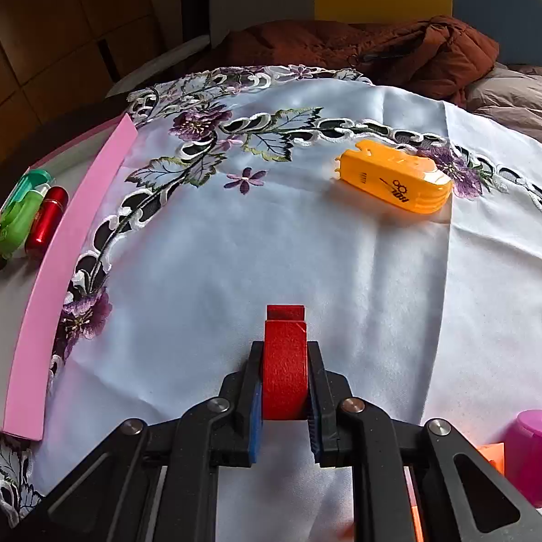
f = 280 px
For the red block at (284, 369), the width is 1.6 cm.
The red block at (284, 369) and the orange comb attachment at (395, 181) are 12.2 cm apart.
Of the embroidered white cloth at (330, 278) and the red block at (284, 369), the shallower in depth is the red block.
